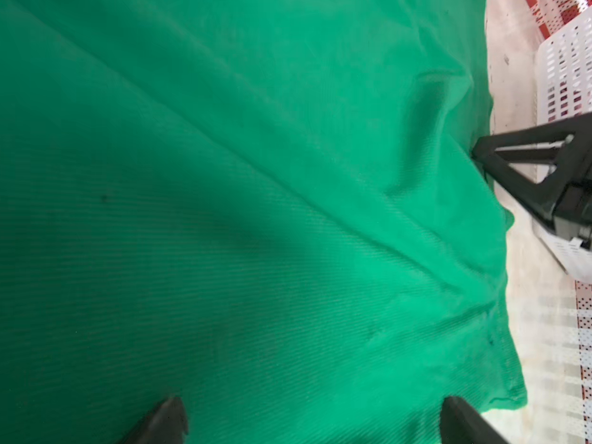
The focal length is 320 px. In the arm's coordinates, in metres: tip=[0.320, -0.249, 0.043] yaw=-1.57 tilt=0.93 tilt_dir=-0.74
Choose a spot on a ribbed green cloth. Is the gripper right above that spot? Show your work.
Ribbed green cloth: at (169, 194)
Spot straight below the gripper: (250, 395)
Offset right in the picture: about -0.034 m
Offset up in the picture: about 0.064 m
Picture right, in the arm's axes = (cos(yaw), sin(yaw)) = (cos(-1.57), sin(-1.57)) = (0.001, -1.000)
Picture up, in the arm's axes = (-sin(yaw), cos(yaw)) = (1.000, 0.001)
Move = offset right * picture right + offset up * picture up = -0.034 * (0.001, -1.000) + 0.064 * (1.000, 0.001) = (0.064, 0.034) m
Goal = tip + move = (0.320, -0.249) + (0.064, 0.034) = (0.384, -0.215) m
Distance to move = sqrt(0.064^2 + 0.034^2) = 0.072 m
Lined up (within 0.02 m)? 0.072 >= 0.02, so no
